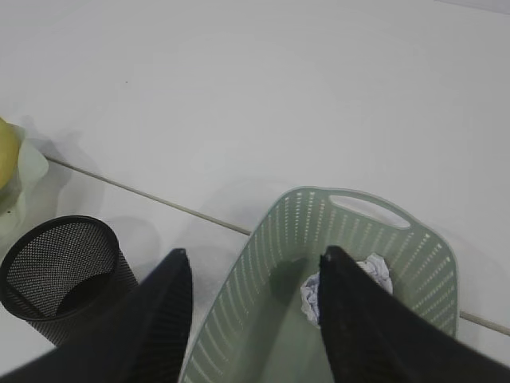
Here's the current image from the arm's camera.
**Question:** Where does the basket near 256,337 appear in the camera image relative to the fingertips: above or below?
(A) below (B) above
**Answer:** A

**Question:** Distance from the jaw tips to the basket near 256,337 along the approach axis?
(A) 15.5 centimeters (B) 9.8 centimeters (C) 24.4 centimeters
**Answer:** A

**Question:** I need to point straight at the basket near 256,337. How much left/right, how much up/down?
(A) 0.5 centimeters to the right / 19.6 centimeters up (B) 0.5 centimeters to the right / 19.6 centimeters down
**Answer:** B

